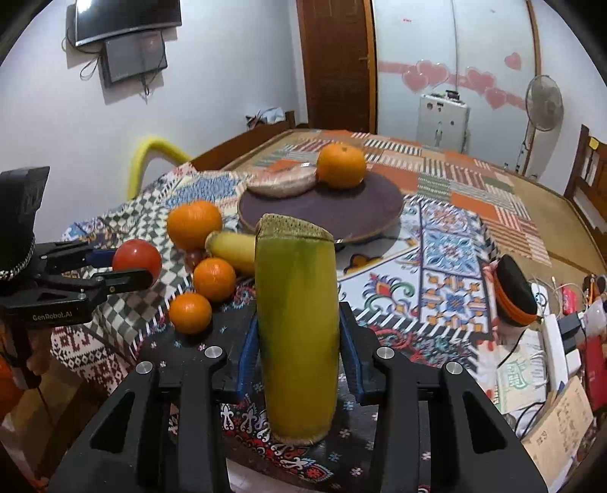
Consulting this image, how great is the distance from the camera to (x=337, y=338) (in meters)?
0.095

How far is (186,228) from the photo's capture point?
0.707 ft

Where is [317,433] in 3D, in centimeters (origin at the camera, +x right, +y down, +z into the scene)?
(1.1, 9.5, 9.5)

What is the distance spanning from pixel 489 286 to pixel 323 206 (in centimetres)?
20.8

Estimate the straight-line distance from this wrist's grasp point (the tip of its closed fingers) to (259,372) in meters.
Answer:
0.053

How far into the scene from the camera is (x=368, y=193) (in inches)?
11.19

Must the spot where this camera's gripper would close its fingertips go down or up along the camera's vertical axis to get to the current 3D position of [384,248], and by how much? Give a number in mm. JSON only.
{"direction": "up", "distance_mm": 40}

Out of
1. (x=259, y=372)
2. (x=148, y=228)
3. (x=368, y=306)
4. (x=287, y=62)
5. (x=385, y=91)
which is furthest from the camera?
(x=287, y=62)

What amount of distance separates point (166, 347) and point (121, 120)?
1.356 metres

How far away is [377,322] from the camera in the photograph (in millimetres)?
165

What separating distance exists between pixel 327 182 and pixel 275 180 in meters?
0.068

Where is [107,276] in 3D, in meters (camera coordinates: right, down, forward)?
(-0.143, 0.019, 0.134)

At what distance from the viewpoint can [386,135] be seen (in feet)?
5.938

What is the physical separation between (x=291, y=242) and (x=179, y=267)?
19.2cm

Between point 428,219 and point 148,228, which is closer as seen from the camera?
point 428,219

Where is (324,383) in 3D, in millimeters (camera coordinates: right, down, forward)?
(12, 58, 92)

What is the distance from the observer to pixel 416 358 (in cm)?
13.7

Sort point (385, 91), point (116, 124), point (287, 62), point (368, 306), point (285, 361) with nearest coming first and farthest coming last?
point (285, 361) < point (368, 306) < point (116, 124) < point (385, 91) < point (287, 62)

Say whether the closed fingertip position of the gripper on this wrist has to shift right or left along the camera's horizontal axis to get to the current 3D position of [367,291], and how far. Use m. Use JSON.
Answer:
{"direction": "right", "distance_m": 0.058}

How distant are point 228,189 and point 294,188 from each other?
13.4cm

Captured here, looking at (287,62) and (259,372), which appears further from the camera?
(287,62)

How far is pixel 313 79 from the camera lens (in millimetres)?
2213

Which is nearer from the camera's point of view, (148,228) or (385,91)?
(148,228)

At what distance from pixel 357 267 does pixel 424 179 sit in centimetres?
71.9

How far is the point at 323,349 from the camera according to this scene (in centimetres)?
9.0

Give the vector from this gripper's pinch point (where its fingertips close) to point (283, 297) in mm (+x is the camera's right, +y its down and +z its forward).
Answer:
(-6, -20, -44)

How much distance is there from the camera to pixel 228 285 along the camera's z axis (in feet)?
0.595
